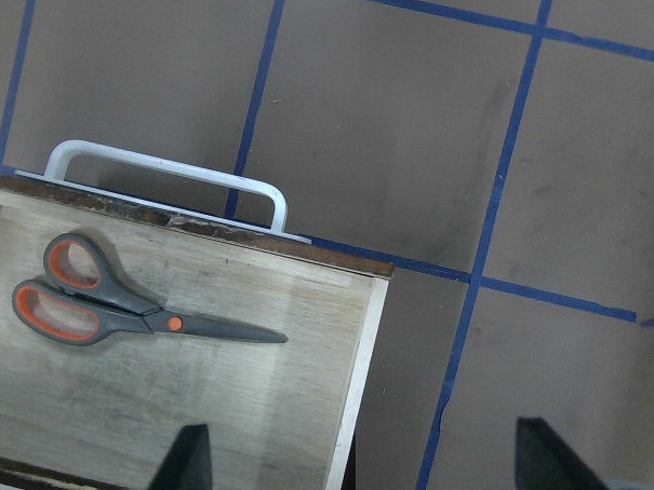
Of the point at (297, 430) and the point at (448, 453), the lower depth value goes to the point at (297, 430).
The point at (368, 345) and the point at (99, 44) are 0.396 m apart.
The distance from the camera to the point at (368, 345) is 0.315 m.
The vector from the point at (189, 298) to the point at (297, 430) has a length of 0.124 m.
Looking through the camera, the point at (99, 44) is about 0.486 m away.
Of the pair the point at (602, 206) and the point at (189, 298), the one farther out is the point at (602, 206).
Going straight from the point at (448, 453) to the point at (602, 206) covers 0.276 m.
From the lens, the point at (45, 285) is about 0.359 m away.
